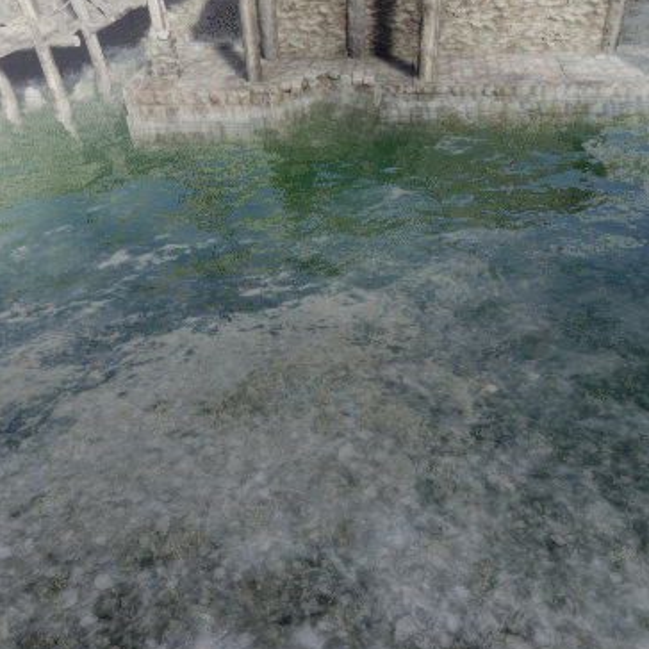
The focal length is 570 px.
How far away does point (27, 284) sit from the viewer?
38.7 ft

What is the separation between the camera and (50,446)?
322 inches

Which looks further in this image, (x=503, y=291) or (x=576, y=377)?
(x=503, y=291)

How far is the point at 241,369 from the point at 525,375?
441 centimetres

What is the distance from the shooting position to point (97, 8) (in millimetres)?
19821

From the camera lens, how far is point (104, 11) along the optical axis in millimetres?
19249

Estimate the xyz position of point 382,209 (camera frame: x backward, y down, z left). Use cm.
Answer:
(-1298, -259, -129)

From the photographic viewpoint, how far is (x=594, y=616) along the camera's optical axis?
5750 millimetres

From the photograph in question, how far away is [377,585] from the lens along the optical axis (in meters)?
6.12

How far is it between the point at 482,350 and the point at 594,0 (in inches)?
484

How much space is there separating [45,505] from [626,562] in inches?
275

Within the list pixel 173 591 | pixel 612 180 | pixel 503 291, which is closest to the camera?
pixel 173 591

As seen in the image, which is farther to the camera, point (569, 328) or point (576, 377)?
point (569, 328)

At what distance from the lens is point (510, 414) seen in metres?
8.07

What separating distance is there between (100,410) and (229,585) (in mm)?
3797

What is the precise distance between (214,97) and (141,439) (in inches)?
431

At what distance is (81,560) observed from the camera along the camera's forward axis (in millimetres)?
6550

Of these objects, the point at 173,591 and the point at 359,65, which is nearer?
the point at 173,591

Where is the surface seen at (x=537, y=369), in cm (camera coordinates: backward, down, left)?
(-875, 70, -322)

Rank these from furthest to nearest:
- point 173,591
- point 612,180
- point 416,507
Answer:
point 612,180 → point 416,507 → point 173,591

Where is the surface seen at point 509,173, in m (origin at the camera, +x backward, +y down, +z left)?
(-13.71, -3.56, -4.36)

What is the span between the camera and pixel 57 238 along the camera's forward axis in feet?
43.5

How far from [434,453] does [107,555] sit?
13.9 ft
